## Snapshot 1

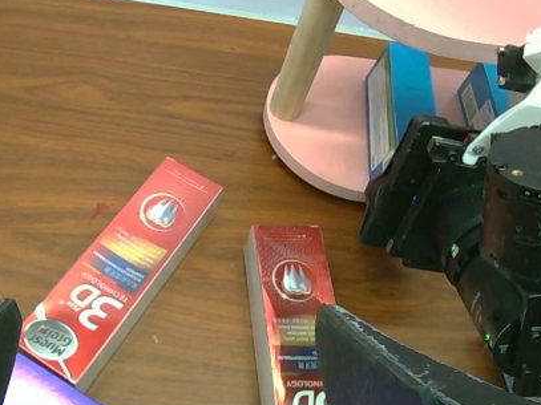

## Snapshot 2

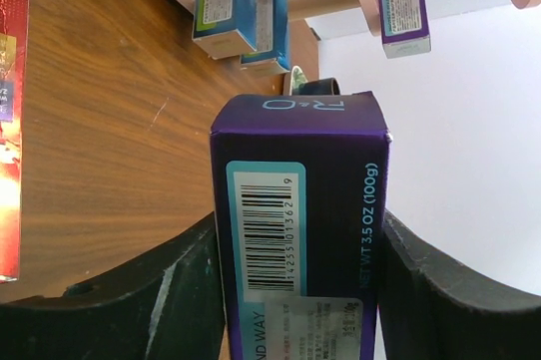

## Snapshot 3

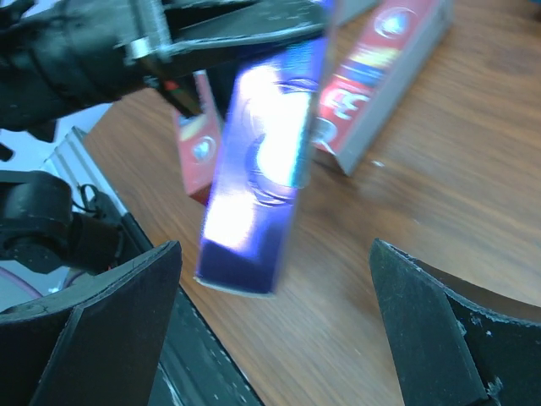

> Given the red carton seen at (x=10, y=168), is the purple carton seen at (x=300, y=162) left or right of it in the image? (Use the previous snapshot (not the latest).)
Right.
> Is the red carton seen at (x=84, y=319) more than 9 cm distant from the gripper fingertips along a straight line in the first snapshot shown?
Yes.
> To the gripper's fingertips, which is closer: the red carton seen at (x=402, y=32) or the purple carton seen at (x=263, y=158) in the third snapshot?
The purple carton.
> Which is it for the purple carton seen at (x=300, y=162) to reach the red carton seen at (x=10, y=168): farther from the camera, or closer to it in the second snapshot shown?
Farther.
